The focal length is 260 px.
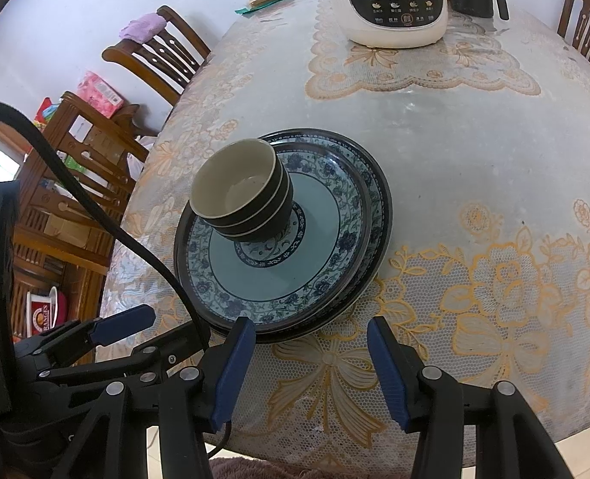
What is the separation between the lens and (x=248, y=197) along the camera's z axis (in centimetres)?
16.3

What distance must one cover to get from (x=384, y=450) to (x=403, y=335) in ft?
0.247

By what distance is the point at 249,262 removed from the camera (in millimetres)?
182

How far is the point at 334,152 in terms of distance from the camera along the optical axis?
194 mm

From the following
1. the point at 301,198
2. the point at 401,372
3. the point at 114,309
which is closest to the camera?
the point at 401,372

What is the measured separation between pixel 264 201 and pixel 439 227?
0.116m

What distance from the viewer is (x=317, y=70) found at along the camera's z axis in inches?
11.35

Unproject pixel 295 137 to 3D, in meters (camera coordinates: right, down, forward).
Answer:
(0.000, -0.088, 0.216)

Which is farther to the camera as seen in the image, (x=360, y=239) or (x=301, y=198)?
(x=301, y=198)

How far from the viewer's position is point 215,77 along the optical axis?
39.2 centimetres

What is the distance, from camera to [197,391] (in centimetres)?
6.7

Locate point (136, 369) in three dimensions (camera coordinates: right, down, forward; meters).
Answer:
(-0.072, 0.056, 0.092)

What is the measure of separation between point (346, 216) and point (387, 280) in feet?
0.160

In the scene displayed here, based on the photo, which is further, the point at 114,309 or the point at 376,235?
the point at 114,309

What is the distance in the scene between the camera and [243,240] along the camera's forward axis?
0.526 feet

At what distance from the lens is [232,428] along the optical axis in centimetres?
15.2

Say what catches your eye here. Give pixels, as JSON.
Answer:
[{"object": "white cooker", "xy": [391, 5]}]

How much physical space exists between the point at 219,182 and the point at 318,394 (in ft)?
0.493
